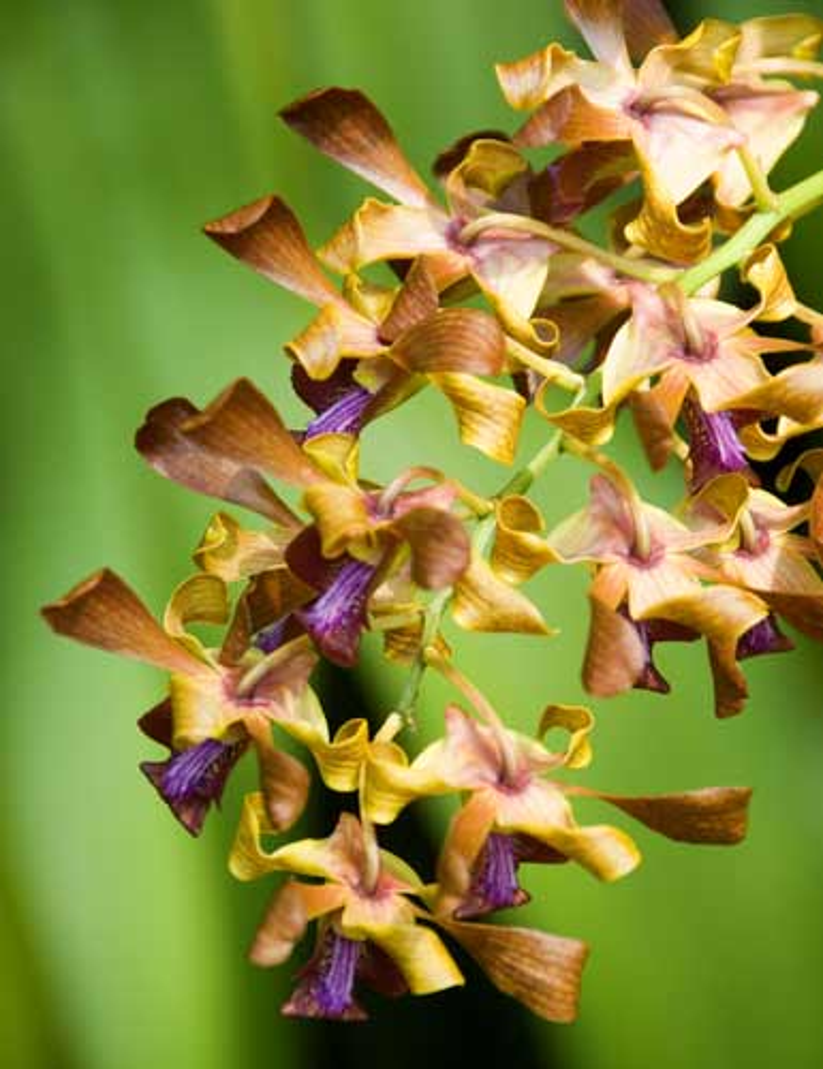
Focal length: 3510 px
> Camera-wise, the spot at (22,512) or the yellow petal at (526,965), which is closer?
The closer one is the yellow petal at (526,965).
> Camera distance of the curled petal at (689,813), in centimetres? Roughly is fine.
Approximately 64 cm.
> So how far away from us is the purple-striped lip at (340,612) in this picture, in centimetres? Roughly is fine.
63 cm.
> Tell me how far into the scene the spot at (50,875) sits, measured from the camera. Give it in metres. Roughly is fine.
About 0.83 m.
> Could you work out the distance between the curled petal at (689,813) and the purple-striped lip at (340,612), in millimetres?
The distance is about 76 mm.
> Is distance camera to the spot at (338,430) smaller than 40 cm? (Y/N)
N
